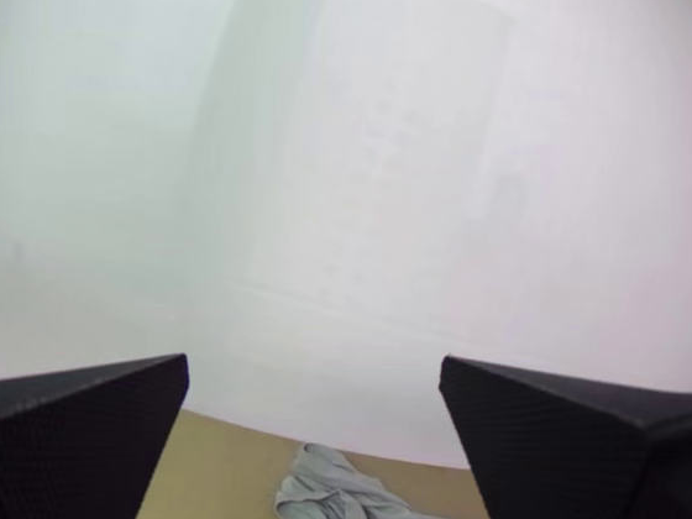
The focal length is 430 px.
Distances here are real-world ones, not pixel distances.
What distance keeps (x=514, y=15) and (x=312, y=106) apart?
14.18 inches

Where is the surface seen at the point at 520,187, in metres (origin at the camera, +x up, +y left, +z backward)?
(0.111, -0.271, -0.617)

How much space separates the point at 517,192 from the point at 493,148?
3.03 inches

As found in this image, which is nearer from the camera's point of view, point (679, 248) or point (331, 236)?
point (331, 236)

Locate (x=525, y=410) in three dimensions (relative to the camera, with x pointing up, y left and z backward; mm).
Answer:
(-28, -33, -70)

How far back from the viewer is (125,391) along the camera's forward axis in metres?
0.071

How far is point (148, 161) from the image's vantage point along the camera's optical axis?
21.36 inches

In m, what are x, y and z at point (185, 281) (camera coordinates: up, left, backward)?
(-0.032, 0.229, -0.586)

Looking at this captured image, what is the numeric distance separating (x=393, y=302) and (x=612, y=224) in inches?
16.66

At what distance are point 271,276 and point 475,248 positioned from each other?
30.5 cm

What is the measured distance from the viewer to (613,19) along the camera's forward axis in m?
0.567

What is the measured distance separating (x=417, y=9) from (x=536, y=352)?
589 millimetres

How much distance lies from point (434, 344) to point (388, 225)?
20.3 centimetres

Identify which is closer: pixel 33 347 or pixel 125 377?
pixel 125 377

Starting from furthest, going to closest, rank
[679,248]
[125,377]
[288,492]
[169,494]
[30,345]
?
[679,248], [30,345], [288,492], [169,494], [125,377]

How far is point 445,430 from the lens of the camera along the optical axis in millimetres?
686

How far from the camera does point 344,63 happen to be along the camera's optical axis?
548 mm

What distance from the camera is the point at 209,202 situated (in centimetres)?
56.6

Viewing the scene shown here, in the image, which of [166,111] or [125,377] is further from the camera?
[166,111]

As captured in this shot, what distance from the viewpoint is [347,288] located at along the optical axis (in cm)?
61.7

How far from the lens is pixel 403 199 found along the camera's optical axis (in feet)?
1.967

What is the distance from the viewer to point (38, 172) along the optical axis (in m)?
0.521

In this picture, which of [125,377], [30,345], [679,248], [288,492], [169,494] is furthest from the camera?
[679,248]
